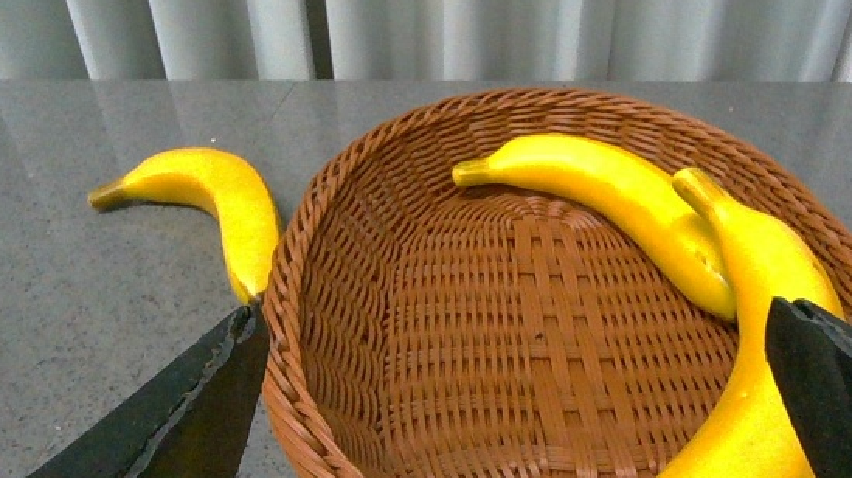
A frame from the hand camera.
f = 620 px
- sideways offset of the banana near (218, 182) from fingertips: 15.3 centimetres to the left.
- fingertips → the basket near (489, 371): 19.1 centimetres.
